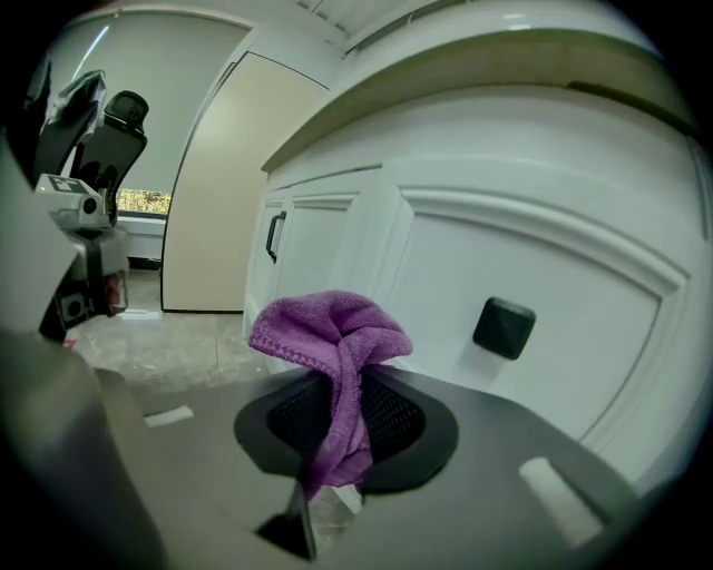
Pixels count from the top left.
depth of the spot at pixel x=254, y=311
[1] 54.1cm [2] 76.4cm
1
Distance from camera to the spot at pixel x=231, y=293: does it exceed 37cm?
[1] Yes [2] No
1
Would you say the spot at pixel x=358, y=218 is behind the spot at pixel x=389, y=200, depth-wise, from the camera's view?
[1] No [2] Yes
2
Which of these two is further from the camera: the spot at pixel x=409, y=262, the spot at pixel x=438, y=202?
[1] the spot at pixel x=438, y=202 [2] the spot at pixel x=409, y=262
2
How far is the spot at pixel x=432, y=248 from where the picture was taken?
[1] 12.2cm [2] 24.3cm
1
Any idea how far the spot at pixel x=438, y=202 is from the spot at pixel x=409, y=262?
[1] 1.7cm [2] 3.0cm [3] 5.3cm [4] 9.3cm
3
